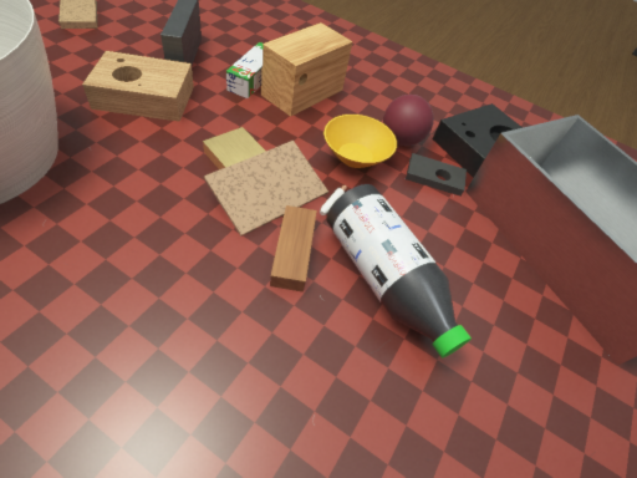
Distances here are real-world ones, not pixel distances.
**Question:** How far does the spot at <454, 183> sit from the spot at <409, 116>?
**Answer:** 0.099 m

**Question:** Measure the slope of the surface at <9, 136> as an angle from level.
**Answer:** 79°

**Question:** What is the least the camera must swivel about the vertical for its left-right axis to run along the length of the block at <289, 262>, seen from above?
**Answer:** 84°

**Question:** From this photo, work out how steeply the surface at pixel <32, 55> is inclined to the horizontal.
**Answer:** 86°

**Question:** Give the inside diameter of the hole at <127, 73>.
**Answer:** 0.035 m

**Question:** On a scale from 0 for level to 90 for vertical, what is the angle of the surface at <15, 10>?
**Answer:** 85°

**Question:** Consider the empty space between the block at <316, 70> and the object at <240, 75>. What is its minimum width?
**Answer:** 0.011 m

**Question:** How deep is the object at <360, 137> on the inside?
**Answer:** 0.028 m

